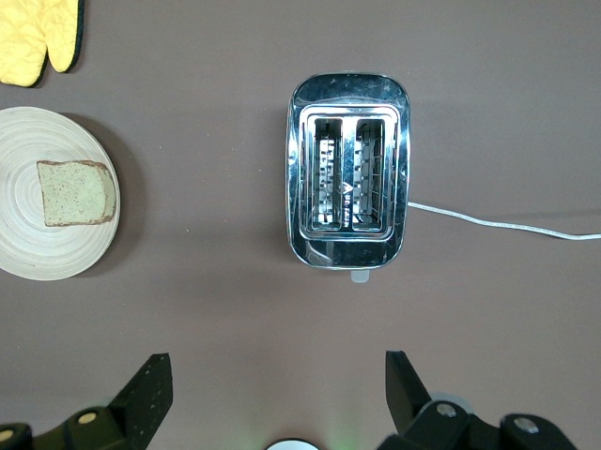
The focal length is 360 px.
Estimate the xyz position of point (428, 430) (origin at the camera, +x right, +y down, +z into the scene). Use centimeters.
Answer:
(3.3, 5.4, 9.6)

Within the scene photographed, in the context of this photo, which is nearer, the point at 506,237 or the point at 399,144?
the point at 399,144

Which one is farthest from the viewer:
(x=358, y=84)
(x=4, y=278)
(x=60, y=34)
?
(x=4, y=278)

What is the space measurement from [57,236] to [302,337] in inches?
19.40

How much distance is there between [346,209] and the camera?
46.8 centimetres

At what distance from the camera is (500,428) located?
100 mm

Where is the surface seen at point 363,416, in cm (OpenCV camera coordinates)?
(12.0, 37.3, 70.7)

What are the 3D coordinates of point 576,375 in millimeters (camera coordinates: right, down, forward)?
(510, 279, 672)

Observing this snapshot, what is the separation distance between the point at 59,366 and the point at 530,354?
3.002 ft

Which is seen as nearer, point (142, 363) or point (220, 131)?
point (220, 131)

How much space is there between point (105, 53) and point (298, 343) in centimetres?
62.5

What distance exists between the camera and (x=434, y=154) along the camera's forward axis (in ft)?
2.04

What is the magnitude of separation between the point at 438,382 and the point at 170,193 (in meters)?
0.61

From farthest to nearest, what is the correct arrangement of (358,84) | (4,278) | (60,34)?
1. (4,278)
2. (60,34)
3. (358,84)

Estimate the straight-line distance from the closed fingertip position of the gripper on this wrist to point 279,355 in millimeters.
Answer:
565

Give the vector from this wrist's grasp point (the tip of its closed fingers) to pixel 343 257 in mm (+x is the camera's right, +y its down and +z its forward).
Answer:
(64, -19, 311)

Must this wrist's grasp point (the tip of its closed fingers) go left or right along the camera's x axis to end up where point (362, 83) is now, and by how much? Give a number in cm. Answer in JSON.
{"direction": "right", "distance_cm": 8.3}

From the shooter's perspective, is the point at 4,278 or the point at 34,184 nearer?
the point at 34,184

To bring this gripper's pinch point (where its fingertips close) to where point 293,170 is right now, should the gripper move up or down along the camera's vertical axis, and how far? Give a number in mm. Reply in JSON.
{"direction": "up", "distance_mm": 131}

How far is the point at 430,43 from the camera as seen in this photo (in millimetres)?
596

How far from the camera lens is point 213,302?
686 millimetres

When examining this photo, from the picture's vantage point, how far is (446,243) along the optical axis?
0.65 meters

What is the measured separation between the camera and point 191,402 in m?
0.72

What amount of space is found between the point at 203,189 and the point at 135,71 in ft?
0.77

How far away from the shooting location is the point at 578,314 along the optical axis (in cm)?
65.3

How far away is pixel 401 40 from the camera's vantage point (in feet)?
1.96

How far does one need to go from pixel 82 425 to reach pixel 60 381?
2.635 feet
